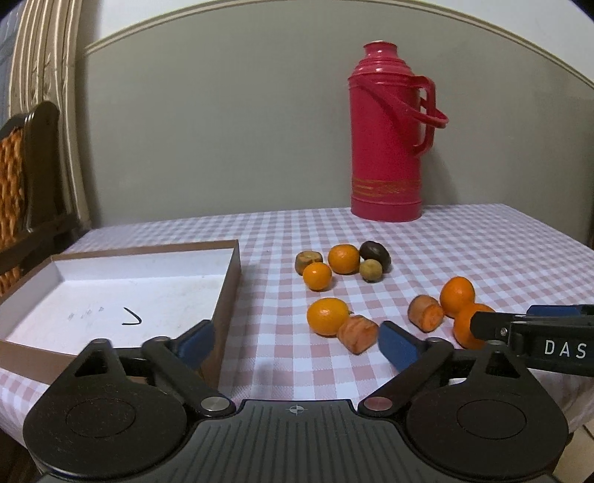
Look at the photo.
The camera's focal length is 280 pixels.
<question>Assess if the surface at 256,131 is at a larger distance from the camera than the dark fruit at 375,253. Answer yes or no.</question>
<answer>yes</answer>
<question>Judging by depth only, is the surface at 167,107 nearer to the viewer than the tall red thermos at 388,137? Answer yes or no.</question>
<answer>no</answer>
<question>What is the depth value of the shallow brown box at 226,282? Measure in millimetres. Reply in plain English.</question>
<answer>The distance from the camera to the shallow brown box at 226,282 is 245mm.</answer>
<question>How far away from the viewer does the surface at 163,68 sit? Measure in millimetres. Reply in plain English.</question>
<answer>The surface at 163,68 has a depth from the camera of 502mm.</answer>
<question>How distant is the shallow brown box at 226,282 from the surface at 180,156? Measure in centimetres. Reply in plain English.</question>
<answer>The actual distance between the surface at 180,156 and the shallow brown box at 226,282 is close to 48.0cm.</answer>
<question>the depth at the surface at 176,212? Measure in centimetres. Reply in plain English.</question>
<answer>In camera coordinates, the surface at 176,212 has a depth of 64.1cm.</answer>
